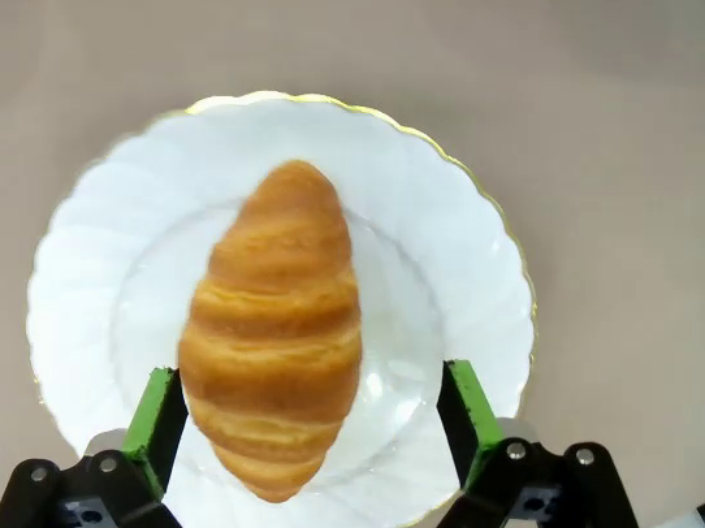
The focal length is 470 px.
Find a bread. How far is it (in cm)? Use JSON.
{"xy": [273, 342], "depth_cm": 15.1}
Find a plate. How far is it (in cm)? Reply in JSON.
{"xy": [82, 303], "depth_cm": 18.8}
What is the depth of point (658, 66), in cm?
16.0
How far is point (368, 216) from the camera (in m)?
0.174
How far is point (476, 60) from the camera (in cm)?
16.7
